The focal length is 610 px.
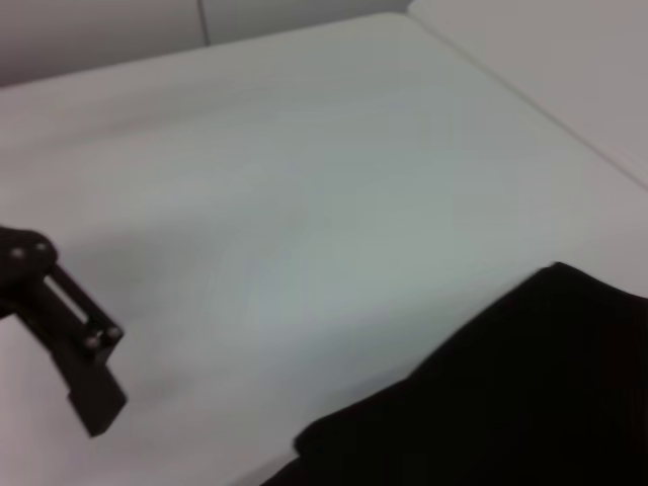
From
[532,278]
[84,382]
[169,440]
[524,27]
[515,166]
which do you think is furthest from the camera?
[524,27]

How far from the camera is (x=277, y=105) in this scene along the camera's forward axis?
515 mm

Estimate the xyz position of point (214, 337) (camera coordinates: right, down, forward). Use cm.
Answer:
(-6.2, 5.0, 33.1)

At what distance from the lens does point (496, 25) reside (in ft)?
2.02

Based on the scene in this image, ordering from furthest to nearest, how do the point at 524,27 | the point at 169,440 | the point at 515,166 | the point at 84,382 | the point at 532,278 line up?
the point at 524,27 → the point at 515,166 → the point at 532,278 → the point at 169,440 → the point at 84,382

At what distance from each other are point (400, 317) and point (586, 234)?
0.14 metres

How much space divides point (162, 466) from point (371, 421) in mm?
96

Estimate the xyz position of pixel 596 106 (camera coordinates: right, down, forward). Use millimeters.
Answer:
(213, -110, 495)

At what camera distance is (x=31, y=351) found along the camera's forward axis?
0.33 m

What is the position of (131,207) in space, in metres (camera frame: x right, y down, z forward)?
(-0.135, -0.025, 0.417)

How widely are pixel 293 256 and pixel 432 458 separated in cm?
15.0

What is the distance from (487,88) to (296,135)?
173 millimetres

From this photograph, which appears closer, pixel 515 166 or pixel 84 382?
pixel 84 382

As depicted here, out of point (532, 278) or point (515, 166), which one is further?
point (515, 166)

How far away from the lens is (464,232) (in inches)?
15.30

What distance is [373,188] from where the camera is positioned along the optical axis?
42.5cm

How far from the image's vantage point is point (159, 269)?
371 millimetres

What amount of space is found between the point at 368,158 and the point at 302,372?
195mm

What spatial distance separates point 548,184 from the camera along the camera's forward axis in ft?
1.38

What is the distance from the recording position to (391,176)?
0.44m

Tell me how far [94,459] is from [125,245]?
0.15m

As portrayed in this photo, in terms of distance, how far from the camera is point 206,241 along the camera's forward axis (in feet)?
1.28

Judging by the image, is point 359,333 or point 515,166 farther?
point 515,166
